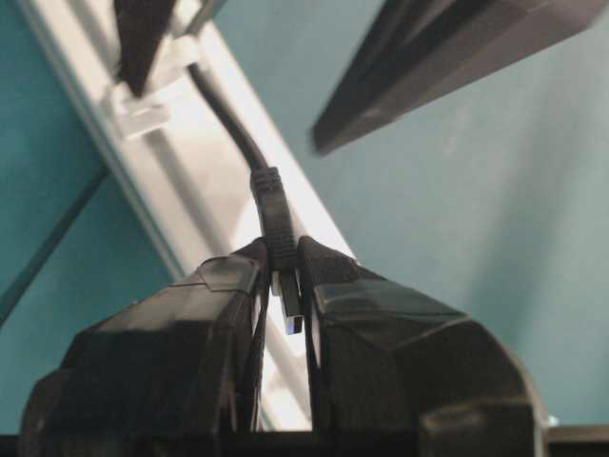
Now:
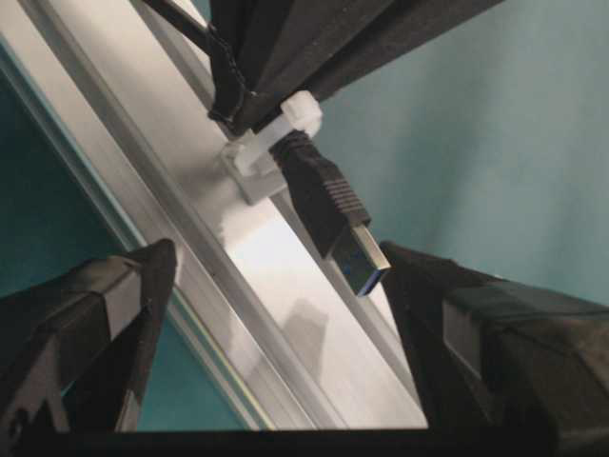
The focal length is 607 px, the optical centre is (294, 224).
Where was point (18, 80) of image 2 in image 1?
[158, 239]
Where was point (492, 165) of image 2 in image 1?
[548, 301]
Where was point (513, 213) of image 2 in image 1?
[566, 347]
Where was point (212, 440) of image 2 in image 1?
on the gripper
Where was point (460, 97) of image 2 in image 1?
[521, 238]
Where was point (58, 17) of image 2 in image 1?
[195, 192]
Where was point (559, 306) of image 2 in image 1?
on the gripper
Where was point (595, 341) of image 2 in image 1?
on the gripper
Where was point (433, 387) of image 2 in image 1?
on the gripper
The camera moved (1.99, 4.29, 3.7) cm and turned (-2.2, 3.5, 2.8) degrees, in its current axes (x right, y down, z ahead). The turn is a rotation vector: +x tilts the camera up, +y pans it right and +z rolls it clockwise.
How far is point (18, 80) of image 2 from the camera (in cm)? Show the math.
Match in image 1: (158, 239)
Lens distortion: small
Without the rotation = (158, 239) rotated by (2.2, -3.5, -2.8) degrees = (119, 223)
Shift in y = 223 - 80 = 143 px
Pixels from centre = 223 - 224 = -1 px
Depth = (focal length * move down - pixels from centre * move ahead) / shift = (607 * 4.29 - (-1) * 3.7) / 143 = (2604.03 - (-3.7)) / 143 = 2607.73 / 143 = 18.2 cm
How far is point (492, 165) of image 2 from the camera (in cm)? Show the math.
Match in image 1: (548, 301)
Lens distortion: small
Without the rotation = (548, 301) rotated by (2.2, -3.5, -2.8) degrees = (507, 265)
Shift in y = 265 - 165 = 100 px
Pixels from centre = 265 - 224 = 41 px
Depth = (focal length * move down - pixels from centre * move ahead) / shift = (607 * 4.29 - 41 * 3.7) / 100 = (2604.03 - 151.7) / 100 = 2452.33 / 100 = 24.5 cm
